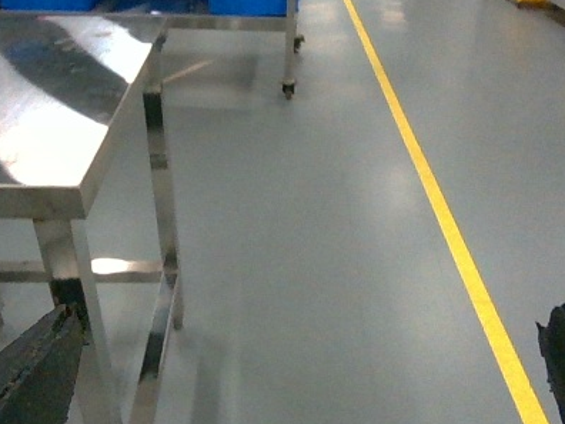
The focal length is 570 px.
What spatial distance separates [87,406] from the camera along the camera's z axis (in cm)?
73.9

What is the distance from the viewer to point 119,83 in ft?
2.542

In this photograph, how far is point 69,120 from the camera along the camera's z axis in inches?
26.24

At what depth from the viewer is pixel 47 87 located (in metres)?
0.760

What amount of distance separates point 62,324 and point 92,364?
0.651 metres

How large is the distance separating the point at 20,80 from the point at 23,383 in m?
0.804

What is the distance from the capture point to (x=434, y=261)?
175.4cm

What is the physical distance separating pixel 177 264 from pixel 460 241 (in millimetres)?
949

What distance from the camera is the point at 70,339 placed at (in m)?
0.093

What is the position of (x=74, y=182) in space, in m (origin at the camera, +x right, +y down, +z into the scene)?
(-0.199, -0.029, 0.541)

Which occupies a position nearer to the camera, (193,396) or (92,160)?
(92,160)

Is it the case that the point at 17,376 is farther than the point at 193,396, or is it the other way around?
the point at 193,396

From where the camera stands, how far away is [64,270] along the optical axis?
0.597 m

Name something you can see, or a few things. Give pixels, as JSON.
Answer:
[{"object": "table leg", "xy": [84, 367]}]

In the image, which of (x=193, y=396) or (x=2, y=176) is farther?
(x=193, y=396)

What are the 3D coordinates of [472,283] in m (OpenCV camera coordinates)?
(0.544, 0.204, 1.674)

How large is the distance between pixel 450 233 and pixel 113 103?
1.409 meters

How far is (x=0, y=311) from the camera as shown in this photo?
1443 mm
